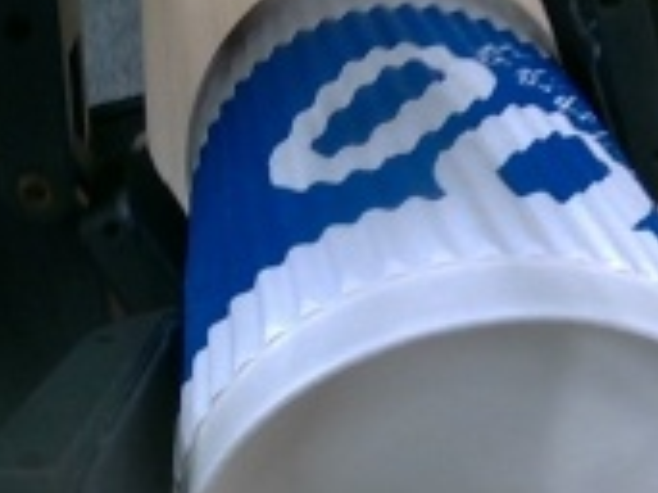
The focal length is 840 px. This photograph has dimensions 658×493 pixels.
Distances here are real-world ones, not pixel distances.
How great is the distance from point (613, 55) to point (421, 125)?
0.173ft

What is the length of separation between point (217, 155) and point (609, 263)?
0.05m

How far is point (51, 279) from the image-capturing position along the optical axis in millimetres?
281

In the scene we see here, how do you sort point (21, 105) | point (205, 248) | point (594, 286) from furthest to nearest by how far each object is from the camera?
1. point (21, 105)
2. point (205, 248)
3. point (594, 286)

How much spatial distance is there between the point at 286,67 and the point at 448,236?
0.125ft

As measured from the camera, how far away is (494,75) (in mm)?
84

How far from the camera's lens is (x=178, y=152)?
0.23 metres

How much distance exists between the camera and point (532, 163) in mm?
71

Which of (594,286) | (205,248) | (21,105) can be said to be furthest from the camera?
(21,105)

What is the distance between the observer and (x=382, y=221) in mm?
66

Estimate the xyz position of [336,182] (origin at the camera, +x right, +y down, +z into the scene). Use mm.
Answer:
(1, -5, 72)

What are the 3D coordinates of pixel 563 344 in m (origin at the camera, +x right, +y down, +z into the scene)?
(0.017, 0.007, 0.058)

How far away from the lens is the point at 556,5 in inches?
4.59

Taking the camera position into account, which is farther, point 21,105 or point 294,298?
point 21,105

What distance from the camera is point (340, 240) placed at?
0.07 meters

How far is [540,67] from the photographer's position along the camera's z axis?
0.330 feet

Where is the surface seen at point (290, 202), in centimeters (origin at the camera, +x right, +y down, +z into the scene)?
(-0.3, -0.4, 7.3)

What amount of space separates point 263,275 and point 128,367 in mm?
18

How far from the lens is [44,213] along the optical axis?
0.390 ft

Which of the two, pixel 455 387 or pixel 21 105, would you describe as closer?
pixel 455 387
